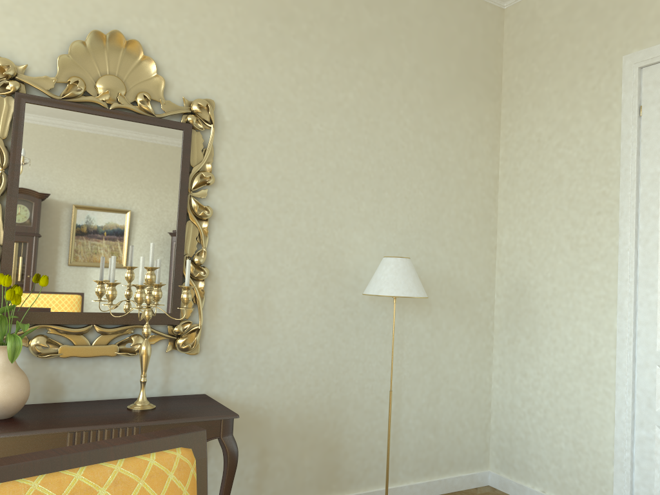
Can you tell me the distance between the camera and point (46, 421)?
230 cm

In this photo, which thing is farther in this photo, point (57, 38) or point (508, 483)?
point (508, 483)

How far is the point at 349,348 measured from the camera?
11.6 ft

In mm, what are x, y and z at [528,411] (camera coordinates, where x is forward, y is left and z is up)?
(3835, -1334, -1101)

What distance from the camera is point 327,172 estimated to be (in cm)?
347

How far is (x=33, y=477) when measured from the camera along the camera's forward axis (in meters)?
0.91

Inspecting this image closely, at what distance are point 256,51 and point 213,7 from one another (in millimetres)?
320

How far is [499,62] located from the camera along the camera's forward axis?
167 inches

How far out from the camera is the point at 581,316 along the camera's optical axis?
3544 millimetres

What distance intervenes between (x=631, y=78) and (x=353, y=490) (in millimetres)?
2969

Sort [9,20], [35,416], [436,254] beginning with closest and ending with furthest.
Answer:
[35,416] → [9,20] → [436,254]

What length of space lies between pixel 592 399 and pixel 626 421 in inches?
9.4

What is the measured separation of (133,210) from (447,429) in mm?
2520

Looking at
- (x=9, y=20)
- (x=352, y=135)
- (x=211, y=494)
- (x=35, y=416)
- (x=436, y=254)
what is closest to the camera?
(x=35, y=416)

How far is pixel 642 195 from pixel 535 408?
5.00ft

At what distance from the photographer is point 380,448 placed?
362 centimetres

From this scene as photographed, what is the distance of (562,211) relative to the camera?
3.72m

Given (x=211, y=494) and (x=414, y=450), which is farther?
(x=414, y=450)

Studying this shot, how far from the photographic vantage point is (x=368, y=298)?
11.8ft

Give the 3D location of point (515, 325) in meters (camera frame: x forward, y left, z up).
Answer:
(3.99, -1.29, -0.55)

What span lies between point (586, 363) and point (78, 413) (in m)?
2.85

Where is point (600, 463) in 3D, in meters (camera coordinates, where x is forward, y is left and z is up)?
(3.37, -1.59, -1.27)

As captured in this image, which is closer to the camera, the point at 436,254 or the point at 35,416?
the point at 35,416
